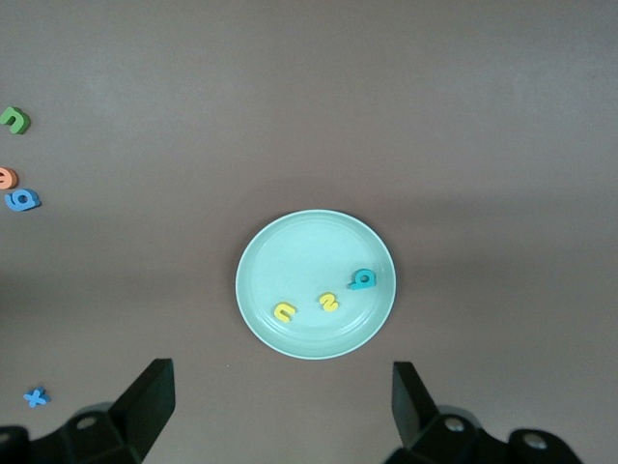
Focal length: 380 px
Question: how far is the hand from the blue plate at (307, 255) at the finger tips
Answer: ~0.311 metres

